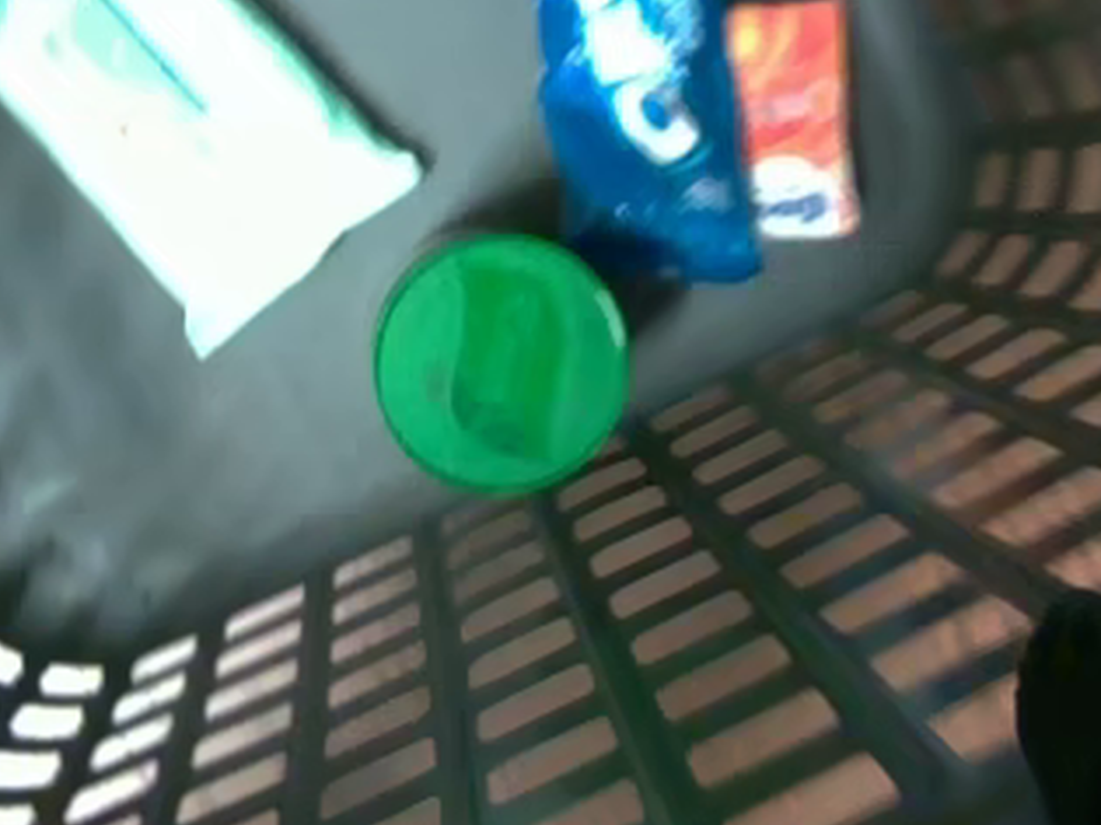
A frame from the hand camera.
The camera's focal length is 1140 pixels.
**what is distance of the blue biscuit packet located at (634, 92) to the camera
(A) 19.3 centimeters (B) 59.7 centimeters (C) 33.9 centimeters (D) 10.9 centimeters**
(C)

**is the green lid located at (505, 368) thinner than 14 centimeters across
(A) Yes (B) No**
(A)

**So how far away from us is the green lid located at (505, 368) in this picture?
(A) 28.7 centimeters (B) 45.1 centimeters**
(A)

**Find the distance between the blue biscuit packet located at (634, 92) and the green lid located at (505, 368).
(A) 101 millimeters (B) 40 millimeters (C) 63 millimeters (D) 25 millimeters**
(A)

